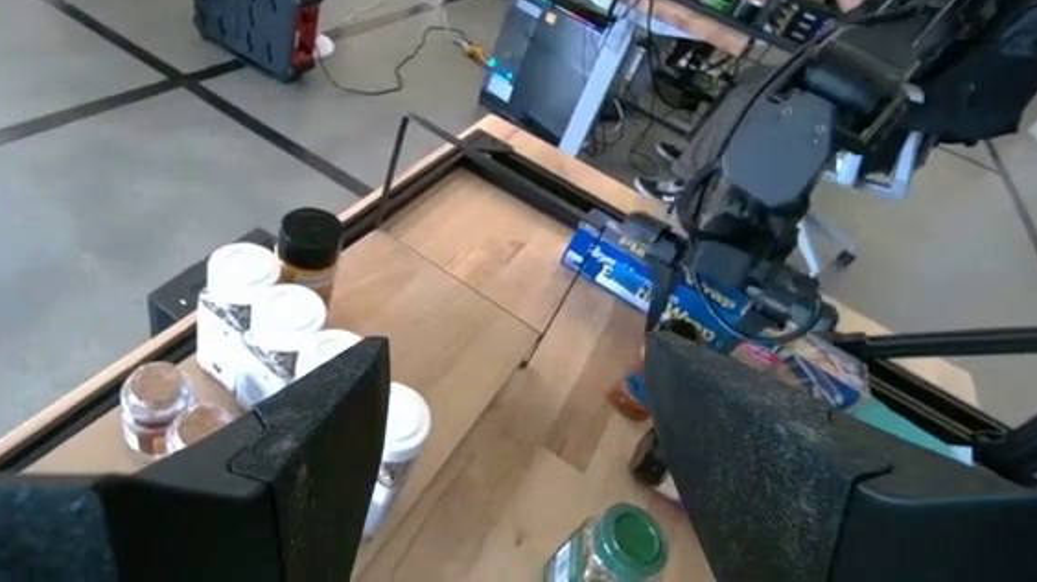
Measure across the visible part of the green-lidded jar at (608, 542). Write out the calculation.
True span ≈ 6.8 cm
Edge pixels: (566, 542), (665, 542)
Span in the image = 665 - 566 = 99 px
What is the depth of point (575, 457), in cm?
53.1
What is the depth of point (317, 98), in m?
2.562
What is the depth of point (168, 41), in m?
2.567
